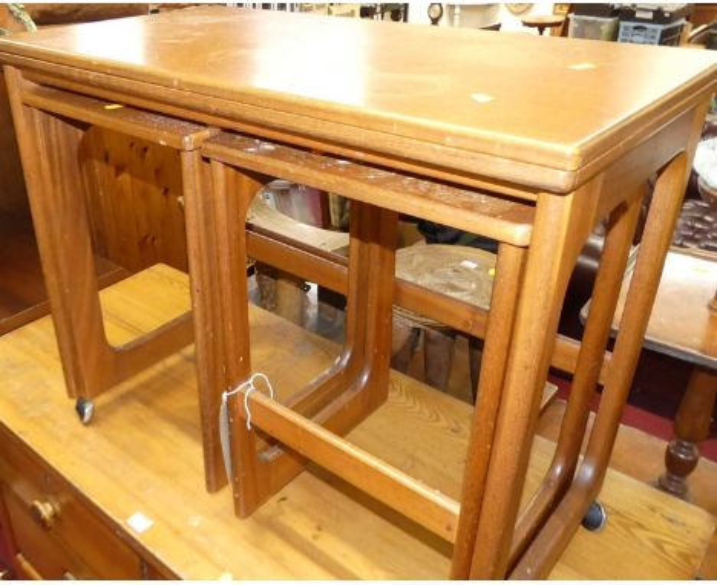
Input: Length of the table leg near 523,375 (longest side)? Roughly is fine. Reply in plain English.
Output: Around 38 cm, longest side.
Input: what depth is the table leg near 523,375 at
Roughly is fine. Reply in plain English.
Output: The table leg near 523,375 sits about 98 cm away.
